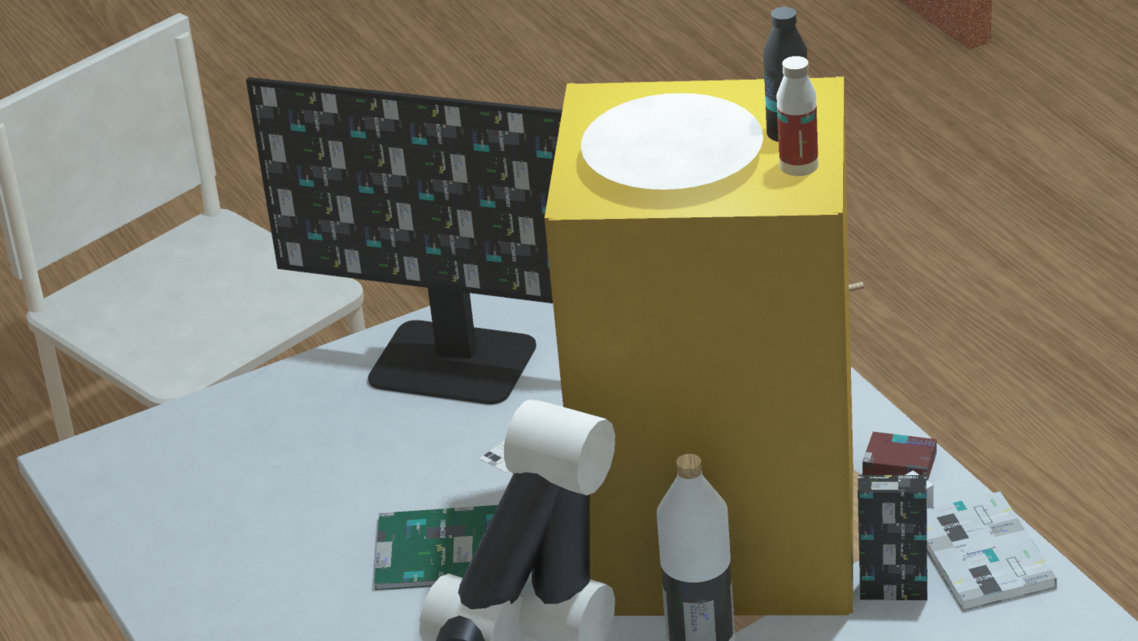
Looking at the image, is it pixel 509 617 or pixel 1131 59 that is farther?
pixel 1131 59

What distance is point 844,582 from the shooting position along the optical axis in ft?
11.700

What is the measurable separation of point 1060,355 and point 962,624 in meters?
1.655

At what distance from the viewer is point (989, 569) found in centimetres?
362.4

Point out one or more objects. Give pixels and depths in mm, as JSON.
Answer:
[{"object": "box", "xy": [899, 455], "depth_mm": 3822}]

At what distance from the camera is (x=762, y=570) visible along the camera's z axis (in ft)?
11.702

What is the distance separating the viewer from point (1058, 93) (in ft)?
19.352

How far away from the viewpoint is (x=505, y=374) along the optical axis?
13.365 ft

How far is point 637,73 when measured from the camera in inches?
240.43

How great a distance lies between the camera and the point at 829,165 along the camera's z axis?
10.928 ft

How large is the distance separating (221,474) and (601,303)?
33.03 inches

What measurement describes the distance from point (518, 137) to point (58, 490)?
0.828 metres

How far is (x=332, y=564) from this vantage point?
12.349ft

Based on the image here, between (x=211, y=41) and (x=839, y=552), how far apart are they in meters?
3.208

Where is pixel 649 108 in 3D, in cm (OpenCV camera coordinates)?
(10.0, -26.2, 343.9)

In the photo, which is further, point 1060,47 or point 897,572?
point 1060,47

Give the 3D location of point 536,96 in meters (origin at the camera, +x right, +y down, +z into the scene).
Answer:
(-0.070, -0.489, 6.060)

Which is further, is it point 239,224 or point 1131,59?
point 1131,59
